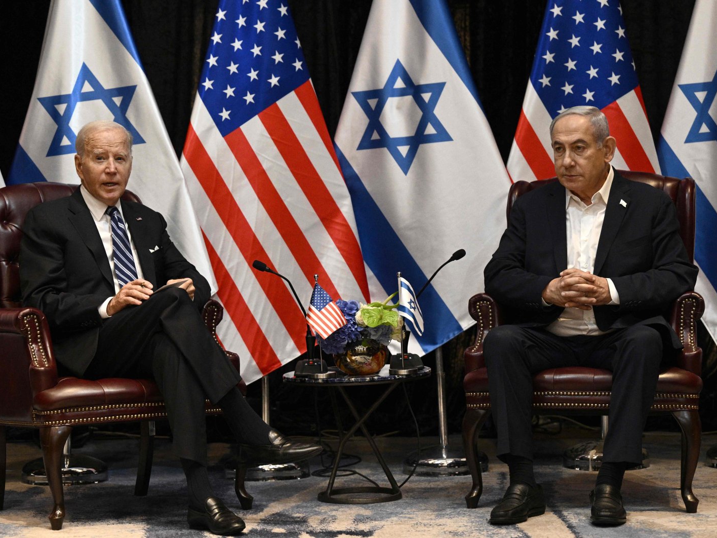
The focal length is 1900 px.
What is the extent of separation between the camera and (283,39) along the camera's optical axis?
898 centimetres

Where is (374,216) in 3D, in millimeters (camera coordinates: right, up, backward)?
(75, 247, -8977)

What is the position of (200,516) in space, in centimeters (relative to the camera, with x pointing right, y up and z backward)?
(-51, -80, -615)

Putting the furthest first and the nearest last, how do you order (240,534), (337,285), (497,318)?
(337,285) > (497,318) > (240,534)

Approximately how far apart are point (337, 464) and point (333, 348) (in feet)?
1.53

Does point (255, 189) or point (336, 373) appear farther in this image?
point (255, 189)

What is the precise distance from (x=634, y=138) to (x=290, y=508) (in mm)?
2873

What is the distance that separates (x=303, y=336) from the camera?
8.73 m

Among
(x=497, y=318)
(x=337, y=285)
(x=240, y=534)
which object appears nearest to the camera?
(x=240, y=534)

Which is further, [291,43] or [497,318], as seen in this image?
[291,43]

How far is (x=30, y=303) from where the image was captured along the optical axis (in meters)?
6.89

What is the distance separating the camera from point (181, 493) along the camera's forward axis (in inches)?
297

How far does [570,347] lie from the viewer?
273 inches

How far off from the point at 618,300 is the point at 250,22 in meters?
2.94

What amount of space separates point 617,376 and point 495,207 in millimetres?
2533

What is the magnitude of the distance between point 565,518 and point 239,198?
117 inches

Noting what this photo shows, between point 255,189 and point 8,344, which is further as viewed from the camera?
point 255,189

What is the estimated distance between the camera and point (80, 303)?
677 cm

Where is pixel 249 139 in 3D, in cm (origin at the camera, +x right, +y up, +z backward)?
(-51, 60, -881)

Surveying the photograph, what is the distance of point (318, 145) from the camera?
890 cm

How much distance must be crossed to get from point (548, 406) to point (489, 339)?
32 cm

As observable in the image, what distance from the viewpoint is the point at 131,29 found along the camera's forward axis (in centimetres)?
1019

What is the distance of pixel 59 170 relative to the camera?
8715mm
